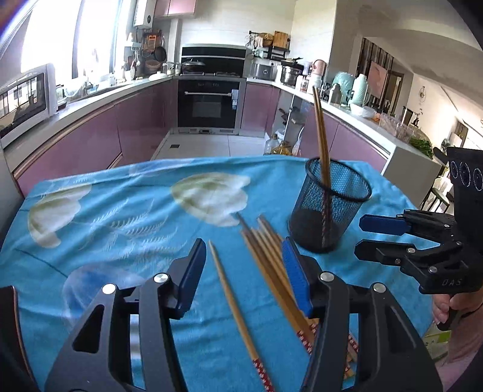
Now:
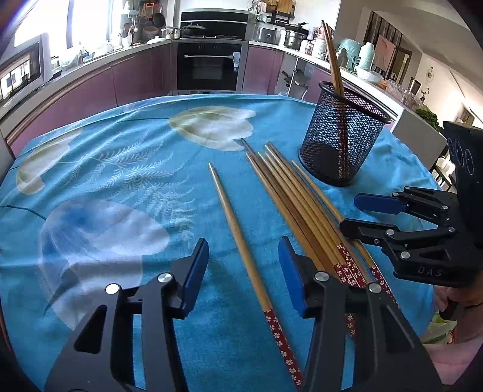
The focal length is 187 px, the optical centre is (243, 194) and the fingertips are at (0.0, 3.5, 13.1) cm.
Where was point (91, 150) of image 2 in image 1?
[102, 215]
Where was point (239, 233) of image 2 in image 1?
[234, 302]
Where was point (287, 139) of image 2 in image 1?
[278, 208]
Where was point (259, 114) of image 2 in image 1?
[253, 181]
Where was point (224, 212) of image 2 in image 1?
[222, 285]
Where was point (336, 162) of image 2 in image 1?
[320, 234]
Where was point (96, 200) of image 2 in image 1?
[115, 268]
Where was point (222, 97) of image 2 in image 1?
[219, 162]
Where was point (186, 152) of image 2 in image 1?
[188, 227]
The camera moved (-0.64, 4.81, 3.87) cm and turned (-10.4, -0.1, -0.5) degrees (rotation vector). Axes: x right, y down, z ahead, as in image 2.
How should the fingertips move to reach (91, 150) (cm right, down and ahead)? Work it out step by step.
Match in image 1: (102, 215)
Lens distortion: too large to triangulate
Estimated depth ≈ 18.1 cm
Right of the camera ≈ -20.3 cm
Down from the camera ≈ -5.8 cm
Offset = (right, down, depth) − fingertips = (-20.3, -5.8, 18.1) − (0.0, 3.5, 13.1) = (-20.3, -9.3, 5.0) cm
If I closed now, would that point be between the fingertips? no
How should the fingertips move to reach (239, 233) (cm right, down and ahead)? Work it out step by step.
Match in image 1: (234, 302)
Lens distortion: too large to triangulate
Estimated depth ≈ 14.3 cm
Right of the camera = (x − centre x) × depth / focal length = (239 − 243) × 14.3 / 187 = -0.3 cm
Down from the camera = (y − centre y) × depth / focal length = (233 − 194) × 14.3 / 187 = 3.0 cm
Offset = (right, down, depth) − fingertips = (-0.3, 3.0, 14.3) − (0.0, 3.5, 13.1) = (-0.3, -0.5, 1.2) cm
If I closed now, would that point be between the fingertips? maybe
